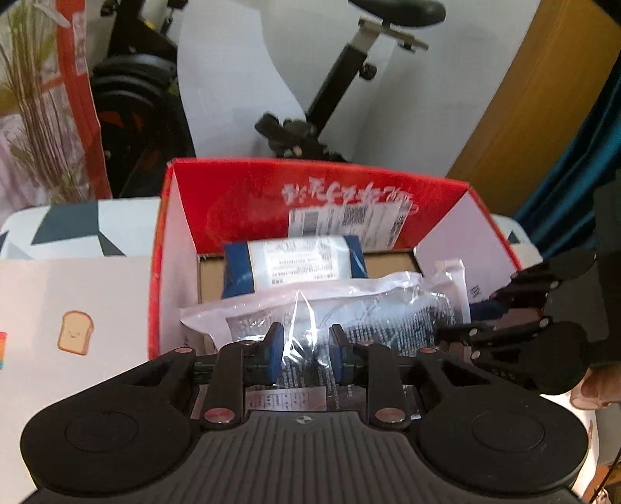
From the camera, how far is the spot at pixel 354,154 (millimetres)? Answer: 1188 millimetres
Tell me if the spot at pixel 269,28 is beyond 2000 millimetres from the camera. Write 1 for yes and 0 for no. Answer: 0
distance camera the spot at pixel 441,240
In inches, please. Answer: 12.2 inches
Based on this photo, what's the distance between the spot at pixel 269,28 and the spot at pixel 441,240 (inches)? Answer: 33.5 inches
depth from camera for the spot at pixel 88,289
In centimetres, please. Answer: 24.0 centimetres
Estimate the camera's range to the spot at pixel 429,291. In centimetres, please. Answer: 23.2 centimetres
